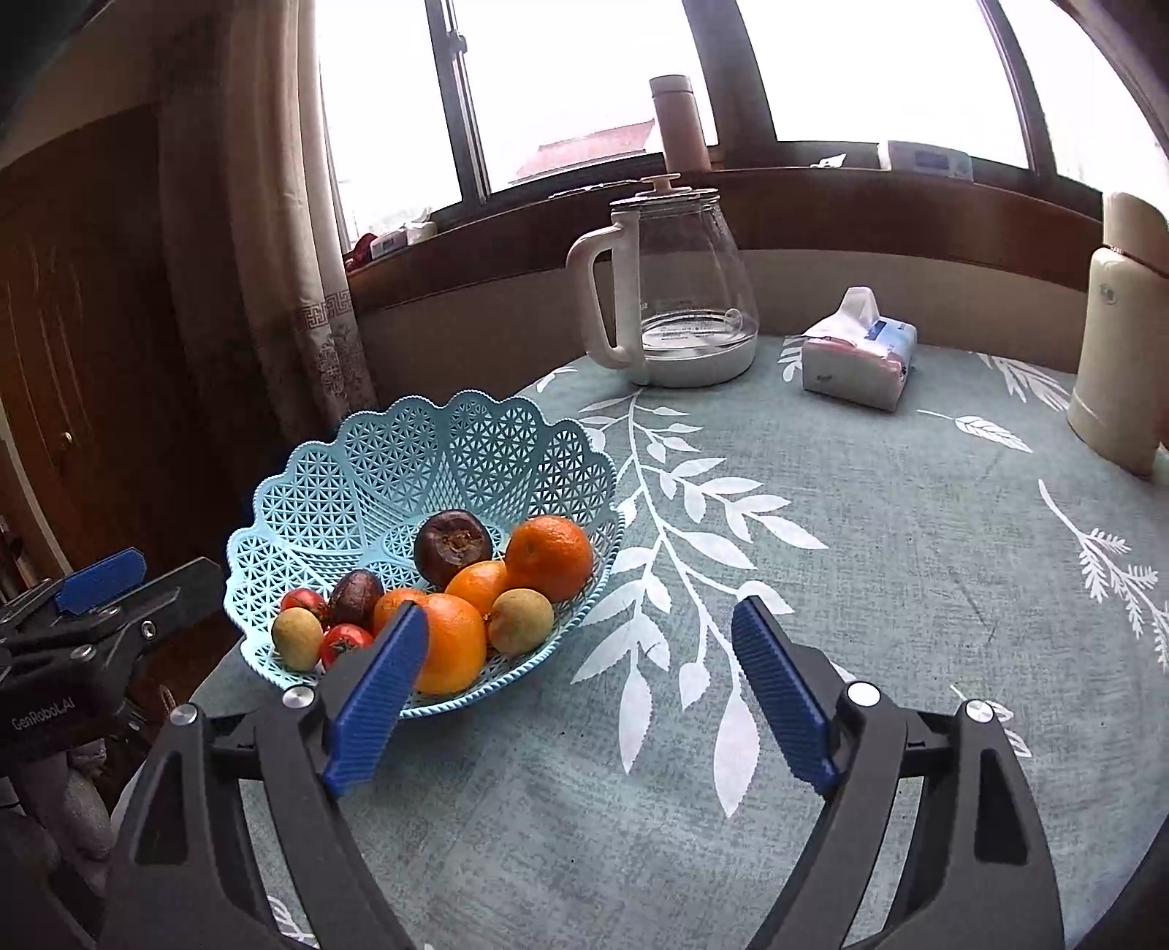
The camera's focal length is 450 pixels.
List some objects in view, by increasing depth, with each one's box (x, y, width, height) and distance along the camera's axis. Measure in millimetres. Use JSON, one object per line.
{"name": "orange fruit", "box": [415, 593, 72, 102], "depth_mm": 155}
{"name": "brown round fruit", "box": [271, 607, 53, 65], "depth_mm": 159}
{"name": "red tomato", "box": [319, 623, 55, 47], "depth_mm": 163}
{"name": "brown round fruit", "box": [487, 589, 68, 67], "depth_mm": 170}
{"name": "orange fruit", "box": [370, 588, 60, 49], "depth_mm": 183}
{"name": "orange fruit", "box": [505, 515, 88, 87], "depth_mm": 186}
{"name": "red tomato", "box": [279, 588, 50, 40], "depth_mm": 188}
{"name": "dark brown fruit", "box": [329, 569, 55, 60], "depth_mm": 188}
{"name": "orange fruit", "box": [445, 560, 66, 55], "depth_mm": 198}
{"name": "dark brown fruit", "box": [414, 509, 78, 81], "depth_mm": 227}
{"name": "blue plastic fruit basket", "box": [224, 391, 400, 327], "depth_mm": 276}
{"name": "tissue pack", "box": [801, 286, 116, 126], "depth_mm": 313}
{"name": "glass electric kettle", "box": [566, 175, 192, 212], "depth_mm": 410}
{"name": "beige thermos bottle", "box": [650, 75, 61, 98], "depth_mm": 485}

